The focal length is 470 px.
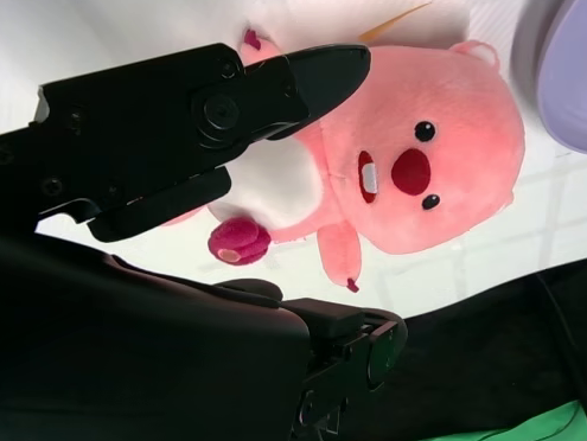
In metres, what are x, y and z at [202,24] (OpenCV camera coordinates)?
(-0.049, -0.106, 0.254)

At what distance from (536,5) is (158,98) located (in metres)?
0.26

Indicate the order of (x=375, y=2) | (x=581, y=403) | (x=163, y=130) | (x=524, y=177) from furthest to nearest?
1. (x=581, y=403)
2. (x=524, y=177)
3. (x=375, y=2)
4. (x=163, y=130)

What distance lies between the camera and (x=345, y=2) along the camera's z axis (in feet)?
0.82

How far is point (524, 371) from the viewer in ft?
2.45

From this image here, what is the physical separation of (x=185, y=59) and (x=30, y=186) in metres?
0.03

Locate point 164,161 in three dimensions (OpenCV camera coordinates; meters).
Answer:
(-0.022, -0.010, 0.083)

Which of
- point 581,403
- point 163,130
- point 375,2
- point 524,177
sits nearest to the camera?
point 163,130

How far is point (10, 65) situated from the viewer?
261 mm

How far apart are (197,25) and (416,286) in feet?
1.11

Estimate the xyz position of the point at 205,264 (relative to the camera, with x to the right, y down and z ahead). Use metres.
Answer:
(-0.075, 0.038, 0.411)

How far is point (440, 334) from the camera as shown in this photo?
79.8 cm

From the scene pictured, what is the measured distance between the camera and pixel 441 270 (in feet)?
1.52

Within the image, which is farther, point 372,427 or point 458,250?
point 372,427

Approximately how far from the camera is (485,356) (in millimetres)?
772

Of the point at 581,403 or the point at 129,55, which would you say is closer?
the point at 129,55

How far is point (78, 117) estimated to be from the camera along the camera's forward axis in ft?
0.24

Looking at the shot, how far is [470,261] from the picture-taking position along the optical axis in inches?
18.00

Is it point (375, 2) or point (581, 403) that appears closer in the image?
point (375, 2)

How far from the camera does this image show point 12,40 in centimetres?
25.0

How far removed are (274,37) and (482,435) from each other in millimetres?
730

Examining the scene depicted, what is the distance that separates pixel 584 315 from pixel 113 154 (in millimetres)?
841
